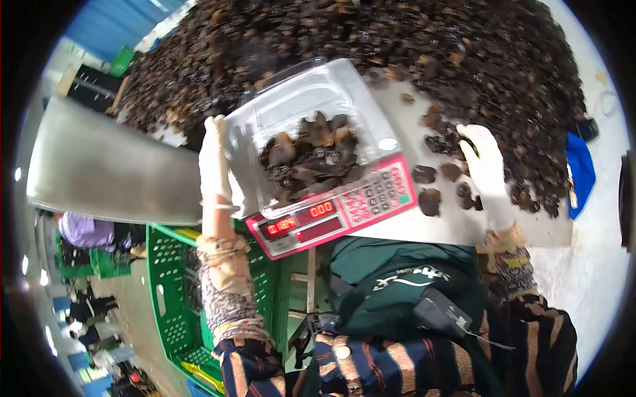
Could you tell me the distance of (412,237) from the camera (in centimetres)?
38.1

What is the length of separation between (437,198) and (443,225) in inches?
2.61

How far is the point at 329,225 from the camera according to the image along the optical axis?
0.360 meters

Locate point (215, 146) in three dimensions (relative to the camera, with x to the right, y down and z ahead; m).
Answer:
(-0.145, -0.073, 0.235)

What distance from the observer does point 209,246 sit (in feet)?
0.776

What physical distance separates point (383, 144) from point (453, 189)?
19.3 cm

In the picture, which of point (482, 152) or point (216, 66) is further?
point (216, 66)

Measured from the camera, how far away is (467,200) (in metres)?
0.339

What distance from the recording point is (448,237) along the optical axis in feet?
1.183

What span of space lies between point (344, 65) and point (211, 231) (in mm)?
358

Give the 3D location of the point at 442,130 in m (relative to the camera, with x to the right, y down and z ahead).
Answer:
(0.248, -0.147, 0.354)

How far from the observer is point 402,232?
384 mm

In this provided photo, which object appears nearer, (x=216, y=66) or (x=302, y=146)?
(x=302, y=146)

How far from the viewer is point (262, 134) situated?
32.9 centimetres

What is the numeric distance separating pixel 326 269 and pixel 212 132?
392 millimetres

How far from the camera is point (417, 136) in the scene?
38.0 cm

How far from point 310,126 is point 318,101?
0.230 feet

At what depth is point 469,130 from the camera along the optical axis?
270 millimetres

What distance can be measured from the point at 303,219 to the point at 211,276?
0.600ft

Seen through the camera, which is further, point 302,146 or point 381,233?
point 381,233

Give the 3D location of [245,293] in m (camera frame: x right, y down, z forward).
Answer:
(-0.119, 0.140, 0.271)
